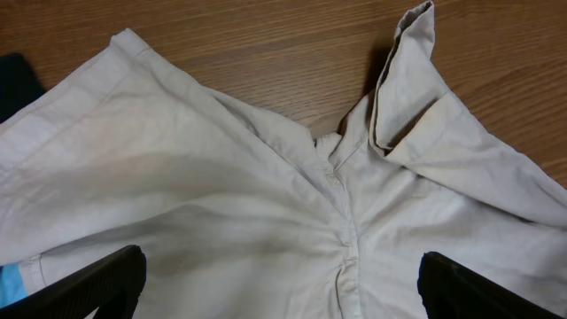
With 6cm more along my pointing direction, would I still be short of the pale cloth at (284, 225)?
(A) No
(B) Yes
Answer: (B) Yes
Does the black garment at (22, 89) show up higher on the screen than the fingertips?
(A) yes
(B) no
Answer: (A) yes
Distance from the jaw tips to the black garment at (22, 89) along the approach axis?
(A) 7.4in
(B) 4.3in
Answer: (A) 7.4in
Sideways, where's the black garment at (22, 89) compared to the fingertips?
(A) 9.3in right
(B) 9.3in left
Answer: (B) 9.3in left
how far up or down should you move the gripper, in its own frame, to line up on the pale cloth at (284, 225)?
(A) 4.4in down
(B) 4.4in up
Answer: (A) 4.4in down
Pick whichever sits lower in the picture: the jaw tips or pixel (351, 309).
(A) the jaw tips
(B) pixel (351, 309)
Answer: (B) pixel (351, 309)
